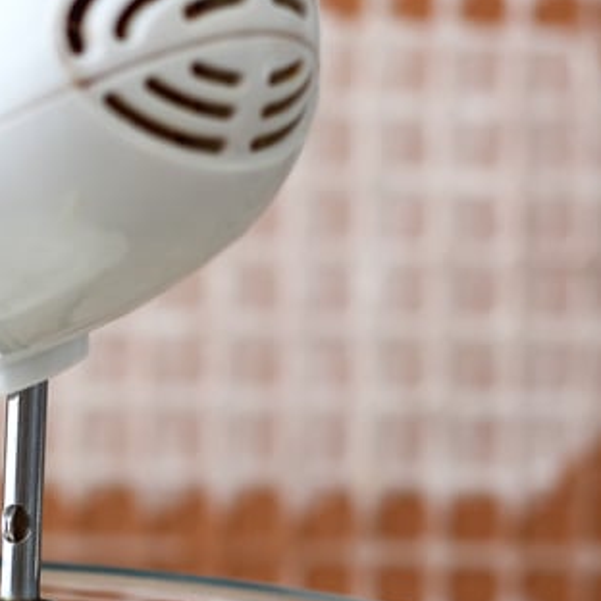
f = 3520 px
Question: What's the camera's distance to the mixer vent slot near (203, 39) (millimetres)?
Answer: Its depth is about 508 mm.

